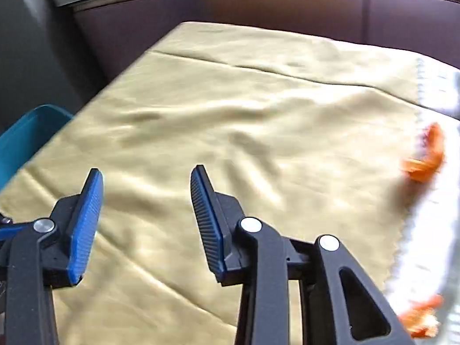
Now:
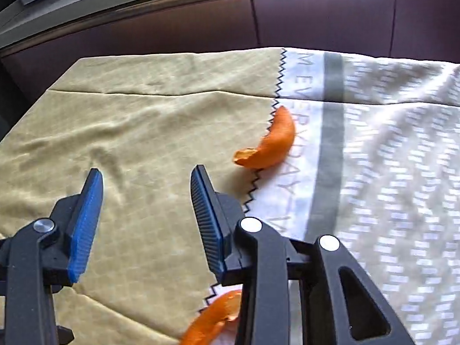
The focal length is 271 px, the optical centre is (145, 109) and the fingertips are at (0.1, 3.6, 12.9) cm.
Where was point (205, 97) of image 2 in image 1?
[359, 91]
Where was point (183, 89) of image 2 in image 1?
[329, 77]
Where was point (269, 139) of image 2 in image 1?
[432, 152]
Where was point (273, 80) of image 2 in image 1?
[413, 87]
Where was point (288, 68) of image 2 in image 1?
[426, 78]
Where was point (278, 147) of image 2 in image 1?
[438, 161]
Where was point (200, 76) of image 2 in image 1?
[344, 67]
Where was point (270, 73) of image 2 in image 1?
[411, 79]
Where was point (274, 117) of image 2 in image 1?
[430, 128]
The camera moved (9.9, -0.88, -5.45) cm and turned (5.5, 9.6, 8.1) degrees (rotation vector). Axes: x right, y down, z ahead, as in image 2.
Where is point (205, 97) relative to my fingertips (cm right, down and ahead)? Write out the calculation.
In image 1: (359, 91)
Lens distortion: too large to triangulate
Depth by eye ≈ 28.2 cm
Right of the camera ≈ 6.4 cm
Down from the camera ≈ -1.4 cm
From the fingertips = (right, down, depth) - fingertips = (6.4, -1.4, 28.2) - (0.1, 3.6, 12.9) = (6.3, -5.0, 15.3) cm
Between the fingers? no
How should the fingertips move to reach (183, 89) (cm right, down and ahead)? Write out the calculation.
In image 1: (329, 77)
Lens distortion: too large to triangulate
Depth by eye ≈ 31.6 cm
Right of the camera = (x - centre x) · depth / focal length = (183 - 145) · 31.6 / 271 = 4.4 cm
Down from the camera = (y - centre y) · depth / focal length = (89 - 109) · 31.6 / 271 = -2.3 cm
From the fingertips = (right, down, depth) - fingertips = (4.4, -2.3, 31.6) - (0.1, 3.6, 12.9) = (4.3, -5.9, 18.7) cm
Between the fingers? no
